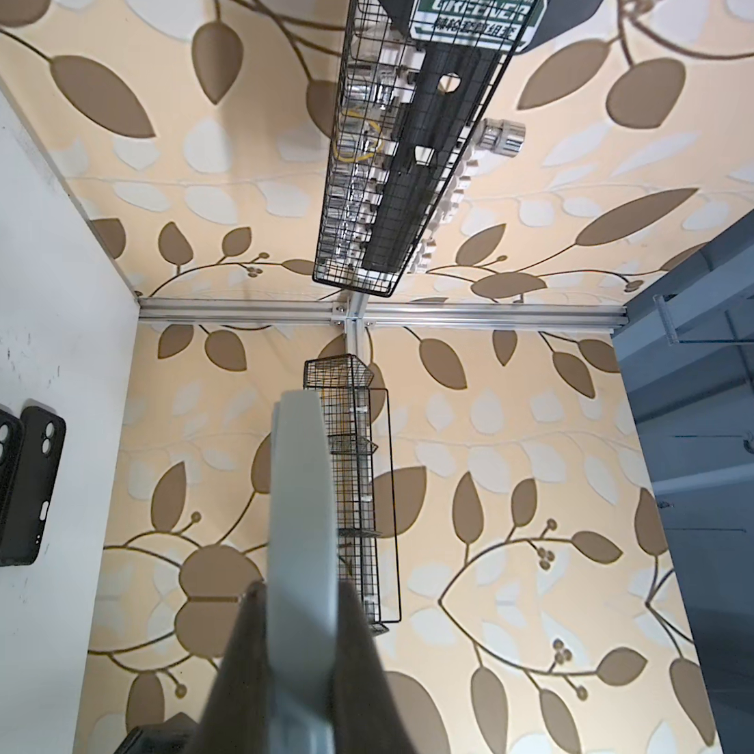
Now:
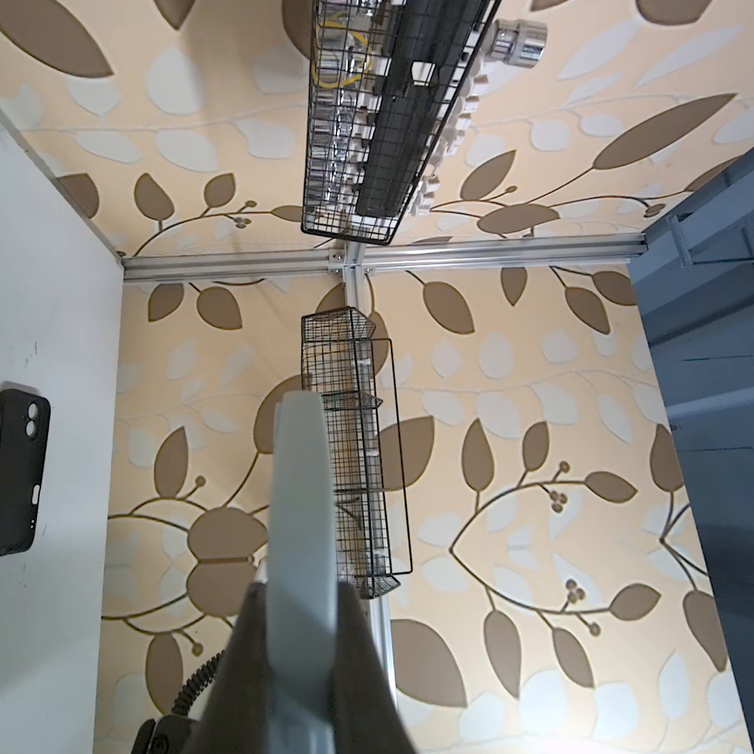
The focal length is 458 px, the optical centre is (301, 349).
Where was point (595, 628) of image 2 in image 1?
[582, 692]
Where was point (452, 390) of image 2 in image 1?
[444, 442]
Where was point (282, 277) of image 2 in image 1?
[287, 325]
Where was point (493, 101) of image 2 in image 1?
[484, 181]
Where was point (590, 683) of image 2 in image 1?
[578, 751]
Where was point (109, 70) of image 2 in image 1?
[152, 133]
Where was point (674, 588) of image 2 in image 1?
[660, 655]
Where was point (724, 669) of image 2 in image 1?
[712, 744]
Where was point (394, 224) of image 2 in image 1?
[395, 279]
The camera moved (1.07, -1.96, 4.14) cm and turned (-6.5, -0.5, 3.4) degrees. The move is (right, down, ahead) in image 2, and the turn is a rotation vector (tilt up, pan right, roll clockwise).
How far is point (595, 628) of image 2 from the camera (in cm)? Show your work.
Match in image 1: (582, 692)
Lens distortion: small, but non-square pixels can throw off triangulation
Depth ~ 69.8 cm
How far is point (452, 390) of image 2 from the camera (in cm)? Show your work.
Match in image 1: (444, 442)
Lens distortion: small
Without the rotation = (444, 442) rotated by (6.5, 0.5, -3.4) degrees = (450, 381)
Shift in y = 381 - 390 = -9 px, too small to triangulate
Depth ~ 79.7 cm
